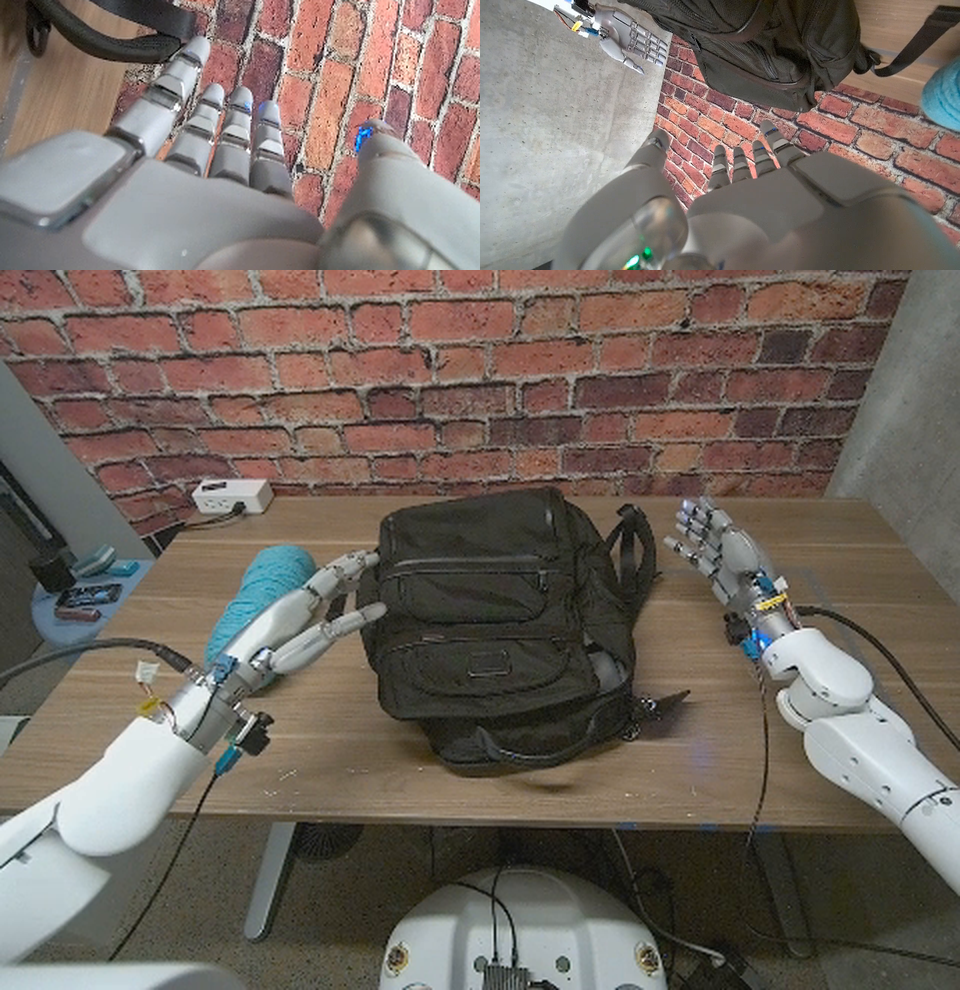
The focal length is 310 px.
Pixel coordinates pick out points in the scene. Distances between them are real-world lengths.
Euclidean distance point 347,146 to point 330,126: 5 centimeters
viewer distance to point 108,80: 44 centimeters
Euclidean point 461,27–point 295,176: 43 centimeters
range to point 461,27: 57 centimeters
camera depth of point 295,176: 56 centimeters
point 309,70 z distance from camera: 55 centimeters
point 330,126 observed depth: 56 centimeters
